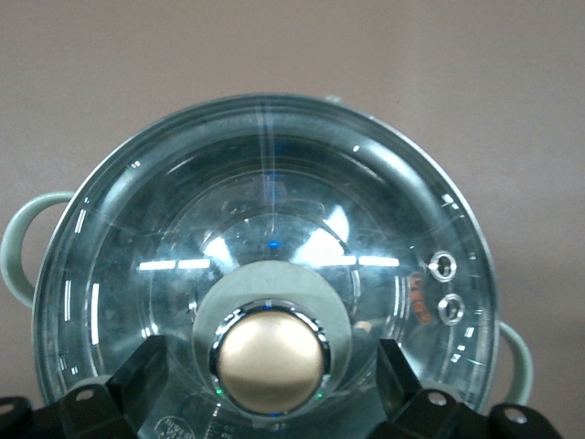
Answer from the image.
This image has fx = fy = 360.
Question: At what distance from the camera does the spot at pixel x=62, y=356 appear?
Answer: About 6.2 in.

Question: I'd like to know the distance between the spot at pixel x=62, y=356 and the spot at pixel x=162, y=133.
Answer: 4.3 in or so.

Question: Tell which is farther away: the spot at pixel x=377, y=268 or the spot at pixel x=65, y=15.
Answer: The spot at pixel x=65, y=15, it's more distant.

Question: Now find how far the spot at pixel x=319, y=408 is from the spot at pixel x=65, y=15.
Answer: I'd say 14.9 in.

Question: how much further back is the spot at pixel x=97, y=155 compared to the spot at pixel x=319, y=408
Answer: My estimate is 5.7 in.

Question: At what distance from the camera does the spot at pixel x=283, y=240 appear?
Answer: I'd estimate 6.5 in.

